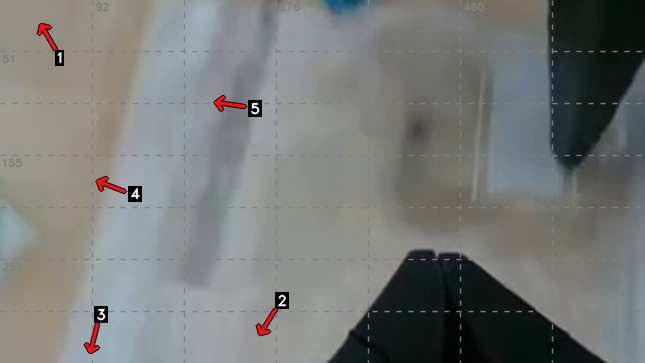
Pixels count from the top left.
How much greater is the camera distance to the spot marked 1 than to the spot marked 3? It's 0.048 meters farther away.
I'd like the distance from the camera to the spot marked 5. The camera is 0.207 meters from the spot marked 5.
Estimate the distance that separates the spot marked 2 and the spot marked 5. approx 0.073 meters
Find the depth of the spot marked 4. Estimated at 0.205 meters.
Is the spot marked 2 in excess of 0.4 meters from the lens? No
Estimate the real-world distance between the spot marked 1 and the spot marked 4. About 0.067 meters, straight-line.
